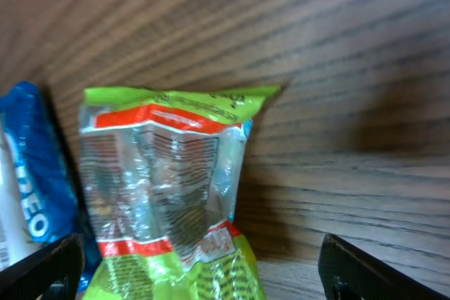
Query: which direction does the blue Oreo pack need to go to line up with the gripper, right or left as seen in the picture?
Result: Right.
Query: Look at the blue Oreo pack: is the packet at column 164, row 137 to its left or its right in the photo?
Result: Right.
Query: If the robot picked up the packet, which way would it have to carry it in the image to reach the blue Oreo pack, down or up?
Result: Down.
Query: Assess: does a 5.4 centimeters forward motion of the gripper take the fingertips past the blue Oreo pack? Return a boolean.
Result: False
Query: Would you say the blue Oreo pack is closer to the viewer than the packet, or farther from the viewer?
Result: Farther.
